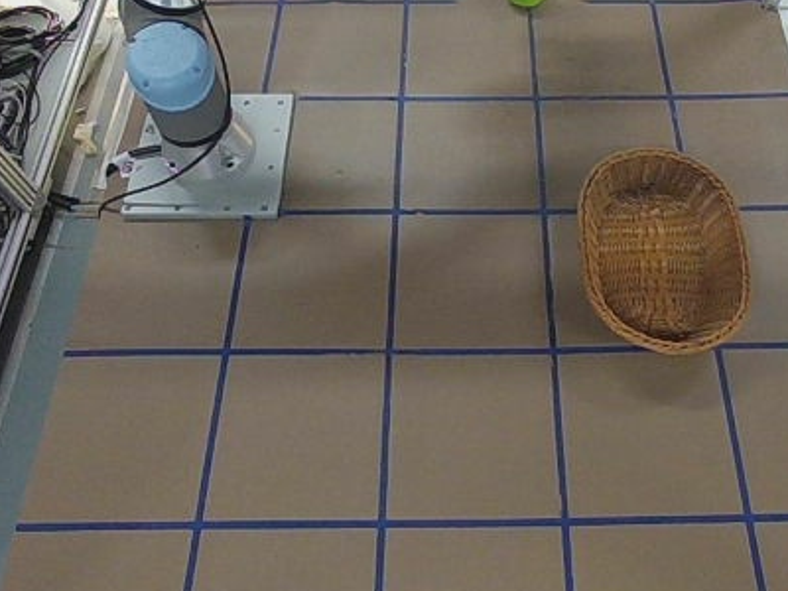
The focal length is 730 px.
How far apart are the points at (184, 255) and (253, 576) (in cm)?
49.6
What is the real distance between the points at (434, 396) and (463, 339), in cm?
9.6
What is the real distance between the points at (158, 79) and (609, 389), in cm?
77.0
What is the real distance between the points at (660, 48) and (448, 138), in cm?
44.7
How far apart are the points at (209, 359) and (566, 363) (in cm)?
51.9
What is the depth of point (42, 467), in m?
0.981
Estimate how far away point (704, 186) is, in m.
1.135
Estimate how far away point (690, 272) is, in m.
1.109
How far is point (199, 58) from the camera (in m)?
1.035
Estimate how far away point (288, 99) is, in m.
1.290
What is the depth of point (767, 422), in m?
1.005
